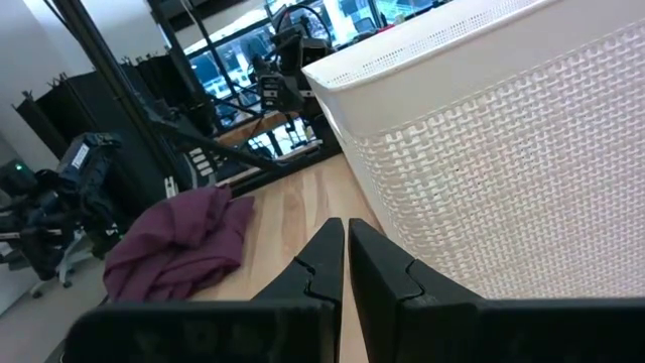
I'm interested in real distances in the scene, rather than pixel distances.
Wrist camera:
Straight-line distance, the spot at 293,36 to the spot at 404,325?
Answer: about 59.2 centimetres
Looking at this photo, what's the depth of the spot at 610,115?
Answer: about 16.6 centimetres
How far away does the spot at 222,263 sit from the point where this was shot?
Answer: about 46.6 centimetres
How far into the scene is the spot at 492,143, counting from the camera?
Answer: about 16.9 centimetres
Report the depth value at the spot at 404,325.
Answer: about 5.8 centimetres
Which is nearer to the camera, would you say: the spot at 421,134 or the spot at 293,36?
Answer: the spot at 421,134
Is the spot at 157,242 nearer than 100 centimetres to the camera or not? Yes or no?
Answer: yes
Straight-line distance, the spot at 492,143 to the spot at 421,134?
Answer: about 4.0 centimetres
